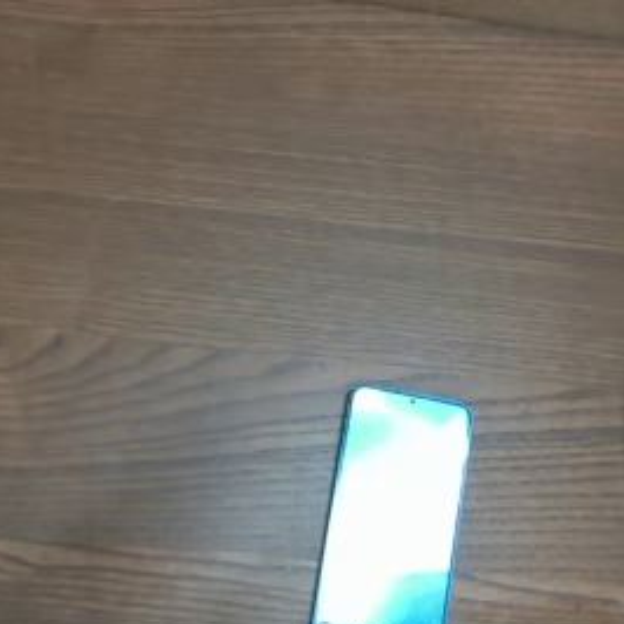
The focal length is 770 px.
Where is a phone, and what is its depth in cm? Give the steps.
Location: (381, 599)
Opposite edges: (329, 518), (457, 538)
Apparent span = sqrt((457 - 329)**2 + (538 - 518)**2) = 130 px
True span ~ 7.6 cm
Depth = focal length * true span / apparent span = 770 * 7.6 / 130 = 45.0 cm
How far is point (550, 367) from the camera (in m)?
0.480
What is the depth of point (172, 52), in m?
0.493
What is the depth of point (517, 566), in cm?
45.4
